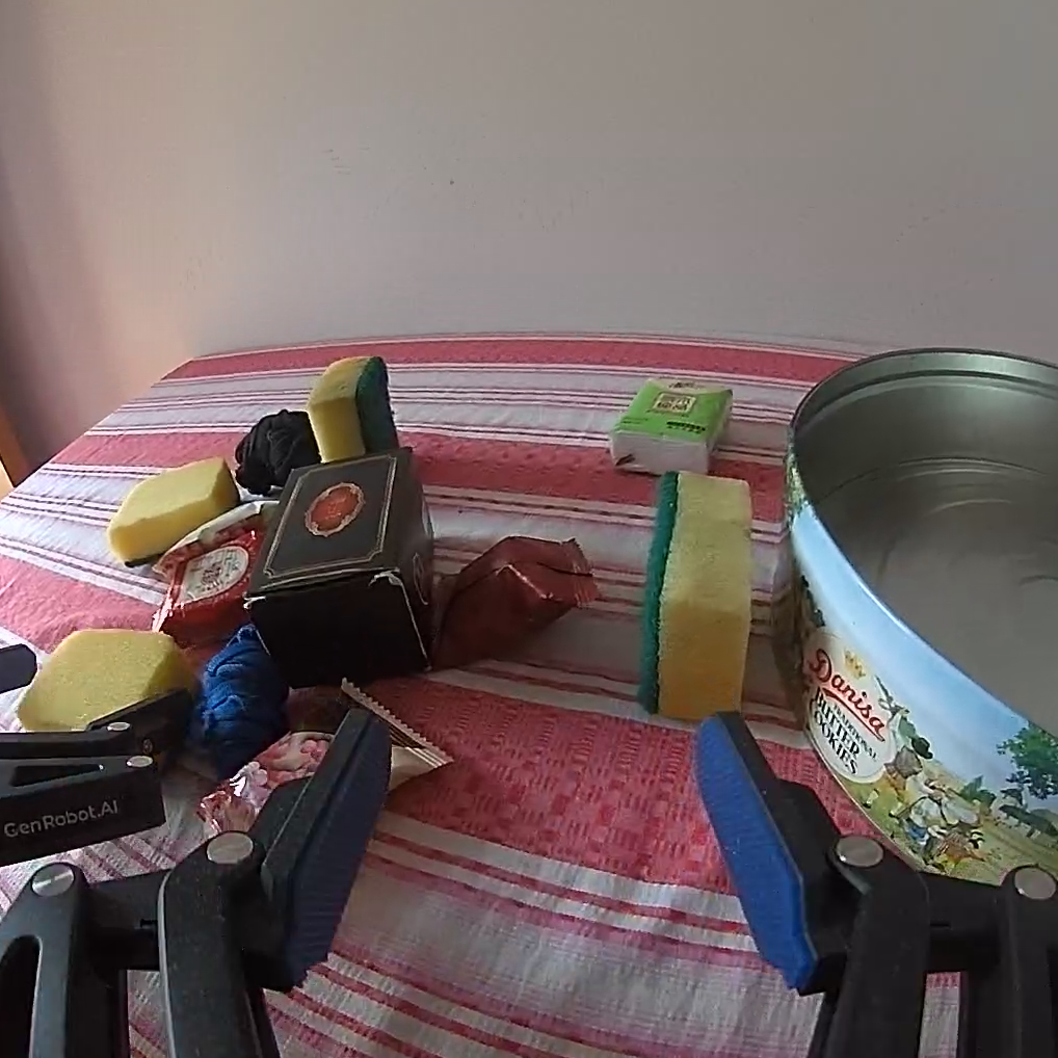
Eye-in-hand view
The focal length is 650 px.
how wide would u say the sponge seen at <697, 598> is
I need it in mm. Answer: 27 millimetres
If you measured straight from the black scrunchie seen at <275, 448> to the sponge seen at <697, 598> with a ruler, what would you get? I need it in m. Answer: 0.242 metres
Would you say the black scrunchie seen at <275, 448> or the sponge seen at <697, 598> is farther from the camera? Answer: the black scrunchie
